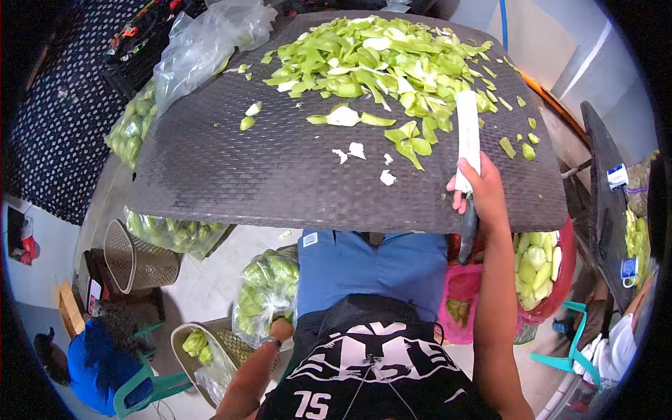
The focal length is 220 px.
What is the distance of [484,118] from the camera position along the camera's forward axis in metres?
0.365

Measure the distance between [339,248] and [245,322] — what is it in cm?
39.1

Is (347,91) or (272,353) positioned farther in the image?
(272,353)

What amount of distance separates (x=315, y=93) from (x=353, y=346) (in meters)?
0.496

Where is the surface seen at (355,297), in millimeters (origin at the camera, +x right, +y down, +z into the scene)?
(45, 196, 447)

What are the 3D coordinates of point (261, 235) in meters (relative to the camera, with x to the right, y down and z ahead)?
(-0.369, 0.134, 1.047)

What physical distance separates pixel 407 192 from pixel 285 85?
34.7 cm

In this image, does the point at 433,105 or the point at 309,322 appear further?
the point at 309,322

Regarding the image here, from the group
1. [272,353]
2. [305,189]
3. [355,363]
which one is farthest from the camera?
[272,353]

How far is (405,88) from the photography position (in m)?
0.379

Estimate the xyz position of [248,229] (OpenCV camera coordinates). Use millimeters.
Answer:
(-447, 109, 1053)

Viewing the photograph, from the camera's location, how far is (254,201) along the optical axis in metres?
0.362

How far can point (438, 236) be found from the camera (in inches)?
21.21

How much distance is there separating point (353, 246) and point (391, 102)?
340 millimetres

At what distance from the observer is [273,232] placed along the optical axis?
3.460 feet

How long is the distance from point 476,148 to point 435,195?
0.109 m

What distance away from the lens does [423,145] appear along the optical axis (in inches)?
14.25

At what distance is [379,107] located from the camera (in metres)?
0.395

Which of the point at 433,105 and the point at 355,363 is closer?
the point at 355,363

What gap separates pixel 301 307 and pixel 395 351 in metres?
0.292

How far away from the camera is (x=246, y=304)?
57.4cm

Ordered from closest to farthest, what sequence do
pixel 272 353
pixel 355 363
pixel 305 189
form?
pixel 355 363, pixel 305 189, pixel 272 353

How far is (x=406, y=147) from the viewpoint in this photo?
366 mm
